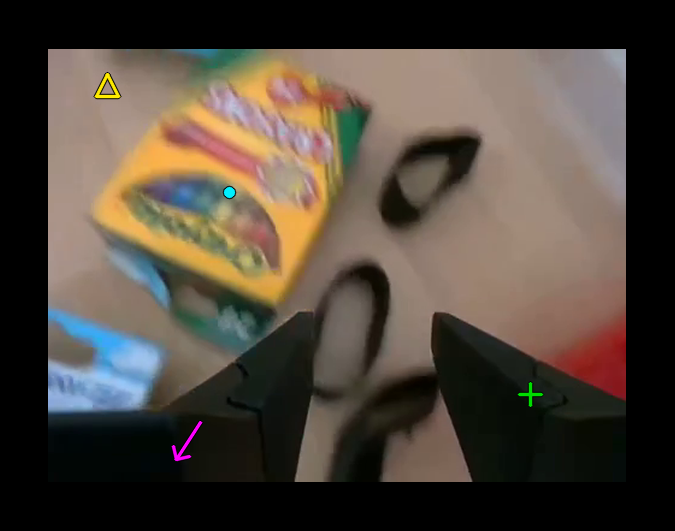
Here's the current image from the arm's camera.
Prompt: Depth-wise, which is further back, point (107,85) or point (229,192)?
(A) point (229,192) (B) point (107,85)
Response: B

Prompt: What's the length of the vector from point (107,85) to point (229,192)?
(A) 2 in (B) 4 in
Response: B

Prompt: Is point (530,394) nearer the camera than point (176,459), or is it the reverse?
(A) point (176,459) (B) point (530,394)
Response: A

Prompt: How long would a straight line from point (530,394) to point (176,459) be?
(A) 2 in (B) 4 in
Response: A

